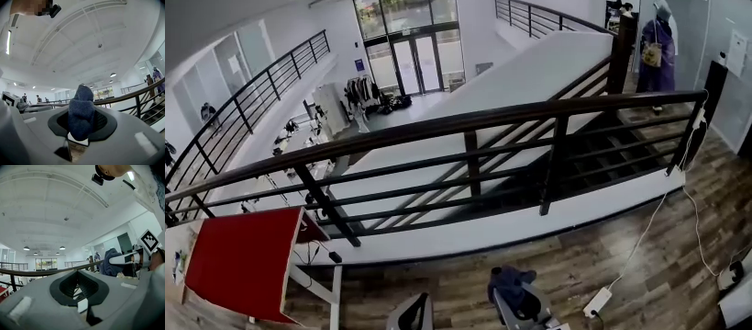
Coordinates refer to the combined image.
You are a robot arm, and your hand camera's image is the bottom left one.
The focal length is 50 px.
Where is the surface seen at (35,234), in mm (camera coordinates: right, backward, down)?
(-3959, -2943, -1124)

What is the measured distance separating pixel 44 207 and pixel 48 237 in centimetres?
304.1

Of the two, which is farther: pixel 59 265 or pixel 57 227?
pixel 59 265

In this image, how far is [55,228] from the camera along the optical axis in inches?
128.42

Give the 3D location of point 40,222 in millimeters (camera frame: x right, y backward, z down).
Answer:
(-2636, -2245, -1609)

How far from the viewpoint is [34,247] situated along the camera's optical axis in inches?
183.44

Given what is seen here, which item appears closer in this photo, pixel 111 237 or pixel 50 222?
pixel 50 222

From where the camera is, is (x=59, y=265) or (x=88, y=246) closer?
(x=88, y=246)

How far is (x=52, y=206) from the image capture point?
161.9cm

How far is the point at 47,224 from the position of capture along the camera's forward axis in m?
2.665

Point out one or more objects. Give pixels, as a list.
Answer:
- handrail [21,273]
- cloth [107,270]

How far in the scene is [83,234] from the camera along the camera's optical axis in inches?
143.42

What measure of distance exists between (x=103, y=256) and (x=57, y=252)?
21.213ft

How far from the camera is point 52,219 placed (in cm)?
241.4

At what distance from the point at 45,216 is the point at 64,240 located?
334.3cm

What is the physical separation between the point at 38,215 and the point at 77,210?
7.565ft

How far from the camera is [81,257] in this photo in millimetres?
4375

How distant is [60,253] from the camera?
7419mm
